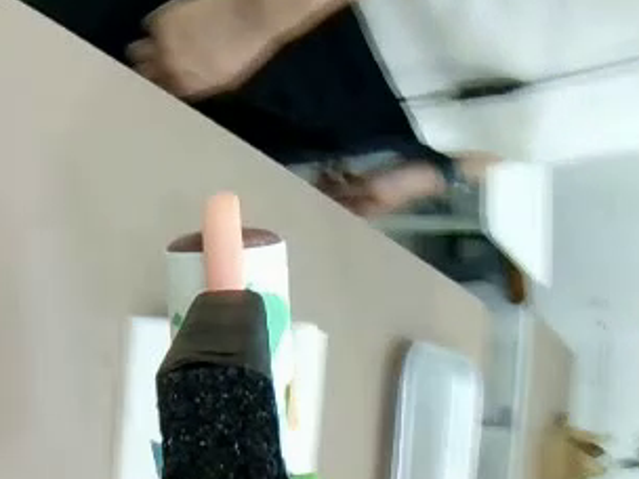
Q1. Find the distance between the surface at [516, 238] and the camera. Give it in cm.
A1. It's about 147.2 centimetres away.

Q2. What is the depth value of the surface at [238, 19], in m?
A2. Approximately 0.593 metres.

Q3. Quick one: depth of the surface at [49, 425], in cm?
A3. Estimated at 36.2 centimetres.

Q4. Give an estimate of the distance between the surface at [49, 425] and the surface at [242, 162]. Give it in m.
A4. About 0.246 metres apart.

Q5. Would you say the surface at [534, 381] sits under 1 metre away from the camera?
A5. Nope.

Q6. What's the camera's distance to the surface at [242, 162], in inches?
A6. Estimated at 21.2 inches.

